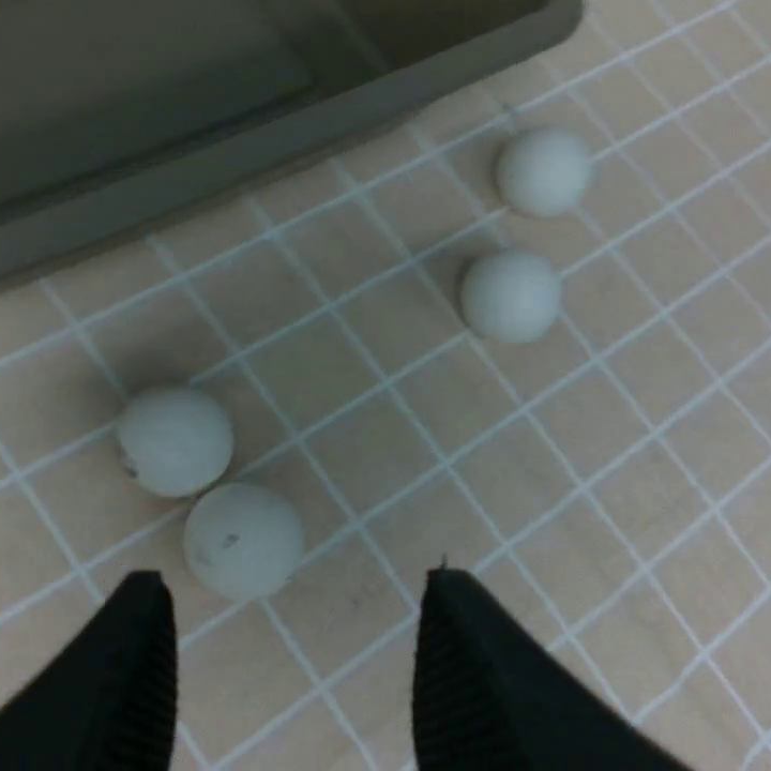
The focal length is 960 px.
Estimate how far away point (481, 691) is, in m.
0.090
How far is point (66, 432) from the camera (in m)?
0.342
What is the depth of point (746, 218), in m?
0.490
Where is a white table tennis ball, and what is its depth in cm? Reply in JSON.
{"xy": [245, 533], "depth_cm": 30.9}
